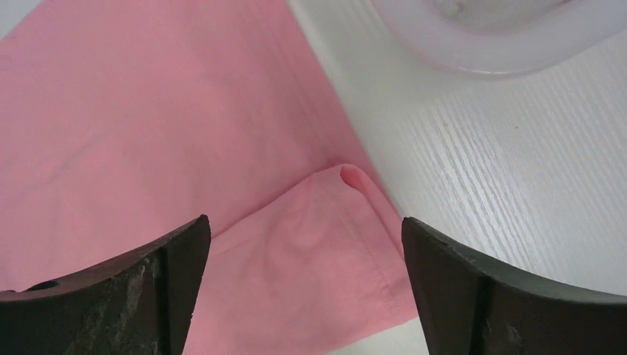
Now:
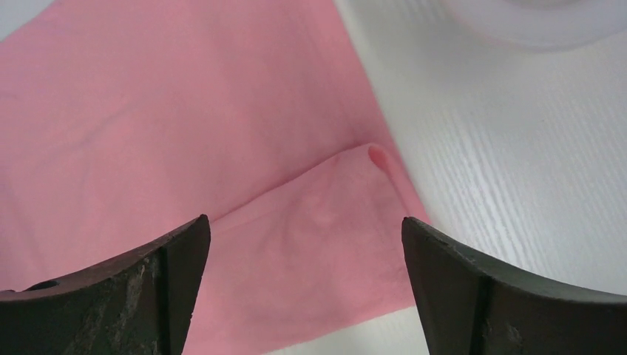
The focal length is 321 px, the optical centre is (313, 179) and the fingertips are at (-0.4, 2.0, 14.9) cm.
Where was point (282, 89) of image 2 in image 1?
[249, 112]
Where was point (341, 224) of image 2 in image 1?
[322, 245]
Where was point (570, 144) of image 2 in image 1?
[546, 149]
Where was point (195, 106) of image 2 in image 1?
[163, 134]
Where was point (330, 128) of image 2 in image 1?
[302, 149]
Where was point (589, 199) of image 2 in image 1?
[570, 203]
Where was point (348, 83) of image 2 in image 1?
[316, 102]
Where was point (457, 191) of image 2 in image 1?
[436, 205]
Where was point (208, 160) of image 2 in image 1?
[181, 188]
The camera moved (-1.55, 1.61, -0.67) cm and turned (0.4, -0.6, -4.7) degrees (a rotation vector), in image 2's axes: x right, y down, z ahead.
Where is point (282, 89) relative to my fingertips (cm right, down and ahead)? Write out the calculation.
Same point in image 1: (249, 112)
Lens distortion: small
Without the rotation = (249, 112) rotated by (-0.4, 0.6, 4.7) degrees = (258, 110)
Shift in x = 258 - 282 = -24 px
Pixels from centre = 258 - 313 = -55 px
Depth = (focal length * move right - pixels from centre * move ahead) / shift = (321 * (-1.55) - (-55) * (-0.67)) / (-24) = (-497.55 - 36.85) / (-24) = -534.4 / (-24) = 22.3 cm
Right of the camera = (x - centre x) * depth / focal length = (282 - 313) * 22.3 / 321 = -2.2 cm
Down from the camera = (y - centre y) * depth / focal length = (89 - 179) * 22.3 / 321 = -6.3 cm
From the fingertips = (right, down, depth) - fingertips = (-2.2, -6.3, 22.3) - (-0.4, 2.0, 14.9) = (-1.8, -8.3, 7.4) cm
Between the fingers? no
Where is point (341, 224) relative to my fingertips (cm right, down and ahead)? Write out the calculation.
Same point in image 1: (322, 245)
Lens distortion: small
Without the rotation = (322, 245) rotated by (-0.4, 0.6, 4.7) degrees = (320, 248)
Shift in y = 248 - 224 = 24 px
Pixels from centre = 248 - 179 = 69 px
Depth = (focal length * move down - pixels from centre * move ahead) / shift = (321 * 1.61 - 69 * (-0.67)) / 24 = (516.81 - (-46.23)) / 24 = 563.04 / 24 = 23.5 cm
Right of the camera = (x - centre x) * depth / focal length = (341 - 313) * 23.5 / 321 = 2.0 cm
Down from the camera = (y - centre y) * depth / focal length = (224 - 179) * 23.5 / 321 = 3.3 cm
From the fingertips = (right, down, depth) - fingertips = (2.0, 3.3, 23.5) - (-0.4, 2.0, 14.9) = (2.4, 1.3, 8.6) cm
Between the fingers? no
